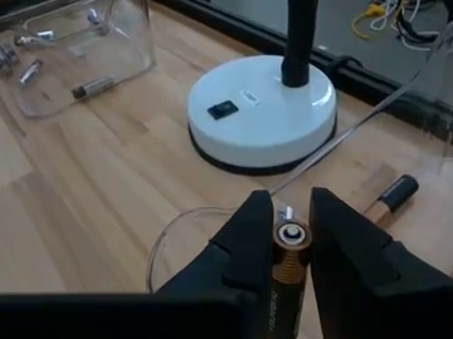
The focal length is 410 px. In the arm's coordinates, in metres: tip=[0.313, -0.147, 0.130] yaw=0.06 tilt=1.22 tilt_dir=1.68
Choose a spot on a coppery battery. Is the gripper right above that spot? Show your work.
Coppery battery: pixel (291, 231)
Spot straight below the gripper: below the picture
Gap right in the picture ≈ 0.001 m
Gap up in the picture ≈ -0.013 m (as if seen from straight overhead; perspective puts the point's pixel above the landing spot)
Picture right, in the arm's axes = (cos(yaw), sin(yaw)) = (cos(0.06), sin(0.06)) = (0.998, 0.060)
Picture up, in the arm's axes = (-sin(yaw), cos(yaw)) = (-0.060, 0.998)
Move = gap right × picture right + gap up × picture up = 0.001 × (0.998, 0.060) + (-0.013) × (-0.060, 0.998) = (0.002, -0.013) m
Goal = tip + move = (0.313, -0.147) + (0.002, -0.013) = (0.315, -0.160) m
Distance to move = √(0.002² + (-0.013)²) = 0.013 m
Lined up (within 0.02 m)? 0.013 < 0.02, so yes
